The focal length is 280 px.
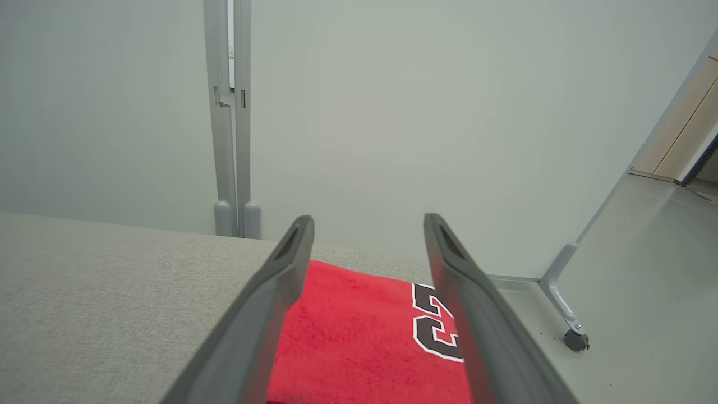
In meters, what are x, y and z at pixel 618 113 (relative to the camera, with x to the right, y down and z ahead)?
(0.615, -0.208, 0.631)

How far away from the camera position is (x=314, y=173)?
2.159ft

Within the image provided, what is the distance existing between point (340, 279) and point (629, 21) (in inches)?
30.13

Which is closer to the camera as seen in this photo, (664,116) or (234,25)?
(234,25)

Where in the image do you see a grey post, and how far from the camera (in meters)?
[230,141], 0.597 meters

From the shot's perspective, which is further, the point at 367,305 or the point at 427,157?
the point at 427,157

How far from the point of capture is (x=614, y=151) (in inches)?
26.95

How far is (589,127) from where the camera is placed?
0.647m

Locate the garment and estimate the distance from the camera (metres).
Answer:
(359,336), 0.224 metres

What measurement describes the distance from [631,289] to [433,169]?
3.651 feet

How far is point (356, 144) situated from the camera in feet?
2.063

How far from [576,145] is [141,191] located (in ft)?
3.461

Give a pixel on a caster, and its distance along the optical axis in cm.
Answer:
(574,338), 82.0 cm

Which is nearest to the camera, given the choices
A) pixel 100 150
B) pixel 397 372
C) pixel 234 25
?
pixel 397 372

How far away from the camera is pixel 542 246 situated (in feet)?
2.756

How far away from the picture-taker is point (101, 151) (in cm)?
58.2

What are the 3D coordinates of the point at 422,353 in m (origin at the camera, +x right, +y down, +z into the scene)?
(0.050, 0.120, 0.216)

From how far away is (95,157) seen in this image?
1.927 feet

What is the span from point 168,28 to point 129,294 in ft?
1.530

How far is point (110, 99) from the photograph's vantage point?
0.530 meters
